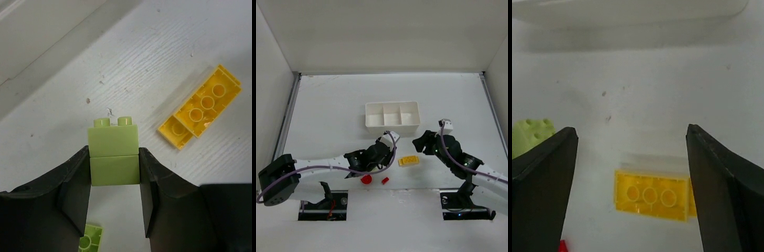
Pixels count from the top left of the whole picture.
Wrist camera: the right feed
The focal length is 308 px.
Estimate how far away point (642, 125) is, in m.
0.28
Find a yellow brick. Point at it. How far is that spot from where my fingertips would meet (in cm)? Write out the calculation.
Where the fingertips would meet: at (631, 132), depth ≈ 14.9 cm
Yellow brick: at (653, 196), depth ≈ 23.6 cm
Forward = object depth - fingertip depth = 23.6 - 14.9 = 8.7 cm
Right of the fingertips ≈ 1.4 cm
Down from the fingertips ≈ 6.1 cm
Straight-line distance = √(forward² + right² + down²) = √(8.7² + 1.4² + 6.1²) = 10.7 cm
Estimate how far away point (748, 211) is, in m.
0.06
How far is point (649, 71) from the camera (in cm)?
29.0
